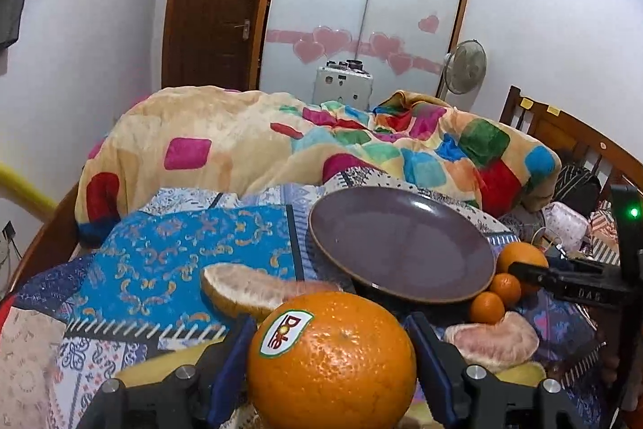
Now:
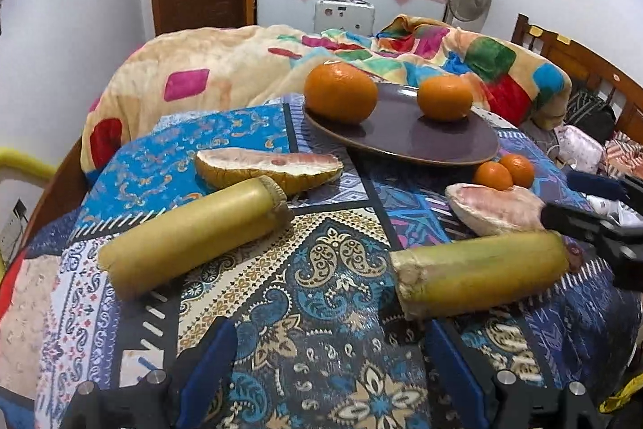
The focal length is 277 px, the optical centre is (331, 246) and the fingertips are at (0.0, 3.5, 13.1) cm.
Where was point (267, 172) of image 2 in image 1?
[279, 314]
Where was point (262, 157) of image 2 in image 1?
[272, 290]
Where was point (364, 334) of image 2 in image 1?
out of view
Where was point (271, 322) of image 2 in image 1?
out of view
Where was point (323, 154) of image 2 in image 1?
[327, 281]
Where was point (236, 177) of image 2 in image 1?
[247, 311]
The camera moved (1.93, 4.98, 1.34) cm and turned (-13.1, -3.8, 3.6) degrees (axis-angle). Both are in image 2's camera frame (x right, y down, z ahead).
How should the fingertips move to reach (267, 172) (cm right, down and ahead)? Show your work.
Same point in image 1: (279, 314)
Lens distortion: small
Corrected for the turn = (279, 314) rotated by (13.1, 3.8, -3.6) degrees = (301, 251)
Shift in y = 251 - 172 = 79 px
Pixels from centre = 251 - 246 = 5 px
Depth = (focal length * move down - pixels from centre * move ahead) / shift = (277 * 4.98 - 5 * 1.34) / 79 = (1379.46 - 6.7) / 79 = 1372.76 / 79 = 17.4 cm
Right of the camera ≈ -4.2 cm
Down from the camera ≈ -4.8 cm
Offset = (right, down, depth) - fingertips = (-4.2, -4.8, 17.4) - (0.0, 3.5, 13.1) = (-4.2, -8.3, 4.3) cm
Would the fingertips close on that exact spot? no
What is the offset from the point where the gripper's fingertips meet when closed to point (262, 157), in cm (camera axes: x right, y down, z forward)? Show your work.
Same point in image 1: (272, 290)
Lens distortion: too large to triangulate
Depth ≈ 17.6 cm
Right of the camera ≈ -4.6 cm
Down from the camera ≈ -6.0 cm
Offset = (right, down, depth) - fingertips = (-4.6, -6.0, 17.6) - (0.0, 3.5, 13.1) = (-4.6, -9.5, 4.5) cm
Would the fingertips close on that exact spot? no
